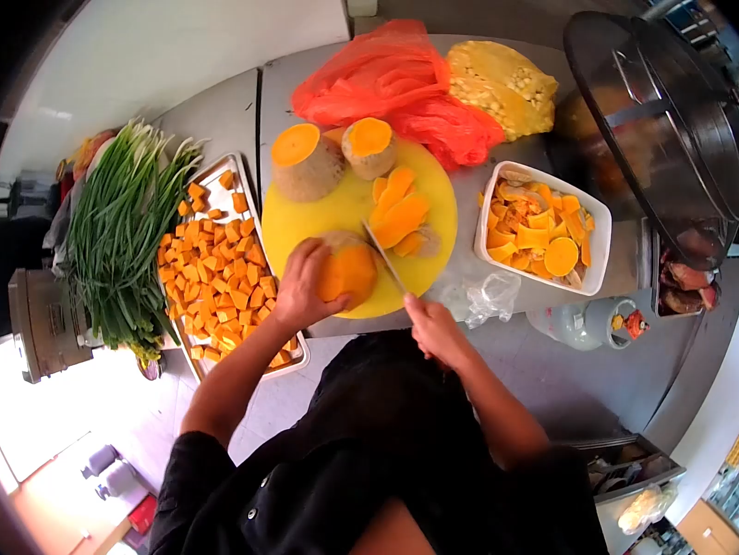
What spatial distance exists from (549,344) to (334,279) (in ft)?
4.70

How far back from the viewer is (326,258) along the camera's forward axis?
453 millimetres

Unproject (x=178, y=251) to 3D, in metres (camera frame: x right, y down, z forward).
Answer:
(-0.527, -0.081, 0.654)

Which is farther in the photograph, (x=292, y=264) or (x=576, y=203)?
(x=576, y=203)

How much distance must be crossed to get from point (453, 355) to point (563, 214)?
403 millimetres

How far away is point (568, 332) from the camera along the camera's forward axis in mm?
930

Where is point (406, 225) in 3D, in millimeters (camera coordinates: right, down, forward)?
(73, -104, 556)

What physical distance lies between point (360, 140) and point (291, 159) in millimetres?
129

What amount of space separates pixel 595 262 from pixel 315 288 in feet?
2.02

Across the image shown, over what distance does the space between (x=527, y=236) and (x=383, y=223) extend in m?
0.29

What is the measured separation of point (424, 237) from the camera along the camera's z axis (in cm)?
56.1

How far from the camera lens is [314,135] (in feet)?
1.53

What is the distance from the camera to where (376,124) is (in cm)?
46.3

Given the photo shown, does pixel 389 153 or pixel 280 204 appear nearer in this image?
pixel 389 153

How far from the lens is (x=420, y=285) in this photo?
0.58m

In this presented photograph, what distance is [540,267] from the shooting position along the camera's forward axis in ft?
1.72

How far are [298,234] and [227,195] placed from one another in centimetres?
26.0

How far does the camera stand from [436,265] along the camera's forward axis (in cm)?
57.6

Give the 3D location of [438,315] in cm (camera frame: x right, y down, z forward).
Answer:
(10.4, 5.6, 41.5)

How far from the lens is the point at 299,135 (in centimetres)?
47.7
